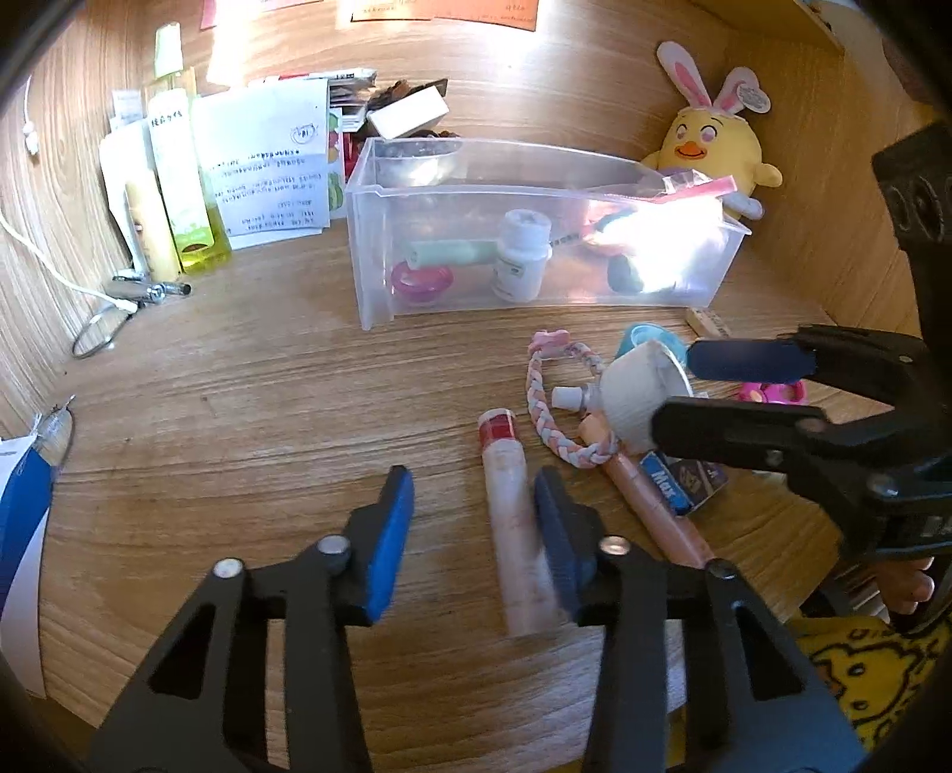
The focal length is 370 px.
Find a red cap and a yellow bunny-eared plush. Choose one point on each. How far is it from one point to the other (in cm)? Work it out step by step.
Red cap: pixel (498, 427), depth ≈ 13.4 cm
Yellow bunny-eared plush: pixel (711, 143), depth ≈ 29.7 cm
Offset across the image ≈ 41.0 cm
Depth offset = 29.7 - 13.4 = 16.3 cm
Distance = √(offset across the image² + depth offset²) = √(41.0² + 16.3²) = 44.1 cm
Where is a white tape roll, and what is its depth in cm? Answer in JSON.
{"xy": [637, 396], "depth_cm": 11.5}
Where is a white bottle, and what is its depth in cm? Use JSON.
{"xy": [524, 250], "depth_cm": 17.8}
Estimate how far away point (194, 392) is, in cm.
14.9
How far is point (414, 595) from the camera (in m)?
0.103
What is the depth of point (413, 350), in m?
0.180
